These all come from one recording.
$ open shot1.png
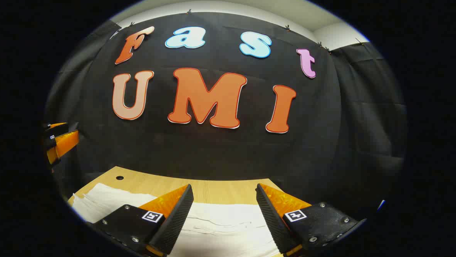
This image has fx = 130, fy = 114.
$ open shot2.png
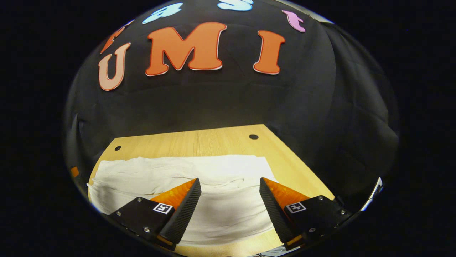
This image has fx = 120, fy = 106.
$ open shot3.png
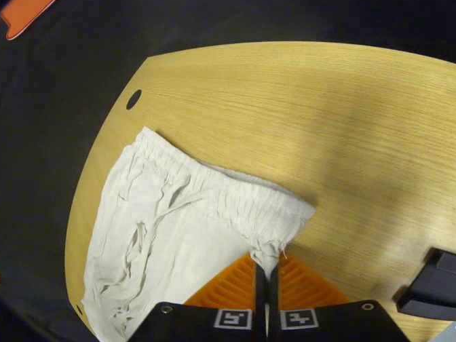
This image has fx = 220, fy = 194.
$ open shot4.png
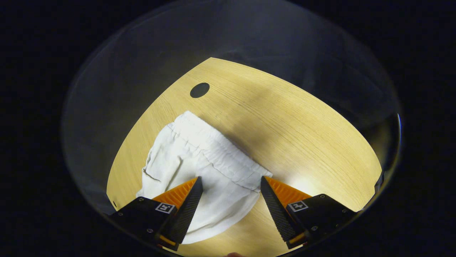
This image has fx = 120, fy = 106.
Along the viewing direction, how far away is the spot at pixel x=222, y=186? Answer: 13.2 cm
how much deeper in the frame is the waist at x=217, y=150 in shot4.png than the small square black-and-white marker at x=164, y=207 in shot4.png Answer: 8.8 cm
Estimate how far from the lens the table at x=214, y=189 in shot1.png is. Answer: 56.9 cm
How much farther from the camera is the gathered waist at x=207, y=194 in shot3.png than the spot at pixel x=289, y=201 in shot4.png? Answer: 12.2 cm
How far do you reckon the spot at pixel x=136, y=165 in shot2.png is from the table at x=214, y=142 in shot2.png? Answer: 38.0 cm
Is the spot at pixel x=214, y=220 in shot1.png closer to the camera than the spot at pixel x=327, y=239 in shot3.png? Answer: no
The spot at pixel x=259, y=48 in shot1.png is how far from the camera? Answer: 56.8 cm
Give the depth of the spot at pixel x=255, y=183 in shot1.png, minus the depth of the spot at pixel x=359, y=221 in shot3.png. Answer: 56.0 cm
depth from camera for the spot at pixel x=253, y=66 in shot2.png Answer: 47.6 cm
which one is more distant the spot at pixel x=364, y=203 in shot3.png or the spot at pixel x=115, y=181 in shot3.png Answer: the spot at pixel x=115, y=181 in shot3.png
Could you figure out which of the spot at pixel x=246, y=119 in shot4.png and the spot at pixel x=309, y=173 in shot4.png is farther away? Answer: the spot at pixel x=246, y=119 in shot4.png
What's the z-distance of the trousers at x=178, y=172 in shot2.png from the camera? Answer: 34.4 cm
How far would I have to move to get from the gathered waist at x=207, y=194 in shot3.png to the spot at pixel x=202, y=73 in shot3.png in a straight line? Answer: 20.8 cm
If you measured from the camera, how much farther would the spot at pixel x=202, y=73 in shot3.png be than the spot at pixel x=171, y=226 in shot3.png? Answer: 7.7 cm
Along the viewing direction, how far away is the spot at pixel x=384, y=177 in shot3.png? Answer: 12.0 cm
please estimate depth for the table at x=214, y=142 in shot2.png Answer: 53.7 cm
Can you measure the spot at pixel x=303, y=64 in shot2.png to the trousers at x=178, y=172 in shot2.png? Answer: 98.0 cm
